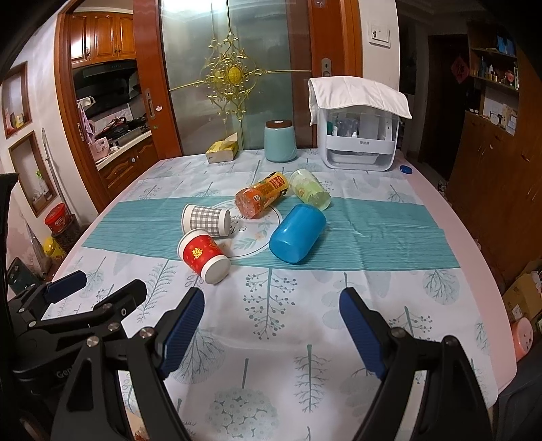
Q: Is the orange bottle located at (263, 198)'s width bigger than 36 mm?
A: yes
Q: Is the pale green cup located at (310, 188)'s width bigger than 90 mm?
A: no
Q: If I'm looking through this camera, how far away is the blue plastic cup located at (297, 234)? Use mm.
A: 332
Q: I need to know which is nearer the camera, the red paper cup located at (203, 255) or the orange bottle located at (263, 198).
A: red paper cup
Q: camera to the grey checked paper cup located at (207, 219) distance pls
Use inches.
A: 14.9
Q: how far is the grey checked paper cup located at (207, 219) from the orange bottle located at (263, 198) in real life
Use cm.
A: 12.9
